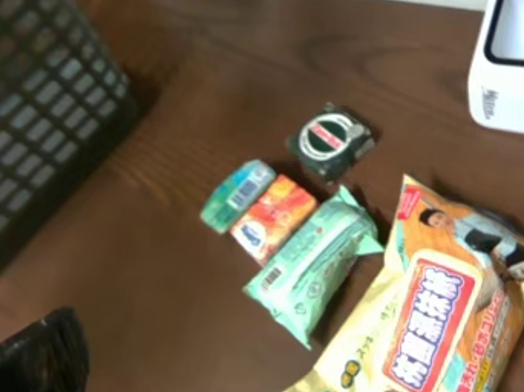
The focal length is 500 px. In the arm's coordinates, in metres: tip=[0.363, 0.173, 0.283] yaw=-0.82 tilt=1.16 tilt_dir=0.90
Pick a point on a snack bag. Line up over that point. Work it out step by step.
Snack bag: pixel (402, 380)
Where the gripper would land: below the image
Gap right in the image ≈ -0.028 m
Gap up in the image ≈ 0.064 m
Image right, in the arm's axes = (cos(yaw), sin(yaw)) = (cos(-0.82), sin(-0.82)) = (0.682, -0.731)
Image up, in the arm's axes = (-sin(yaw), cos(yaw)) = (0.731, 0.682)
Move = gap right * image right + gap up * image up = -0.028 * (0.682, -0.731) + 0.064 * (0.731, 0.682) = (0.028, 0.064) m
Goal = tip + move = (0.363, 0.173) + (0.028, 0.064) = (0.391, 0.237) m
Length of the move = sqrt(0.028^2 + 0.064^2) = 0.070 m
Lined up to begin with (within 0.02 m)? 0.070 >= 0.02, so no
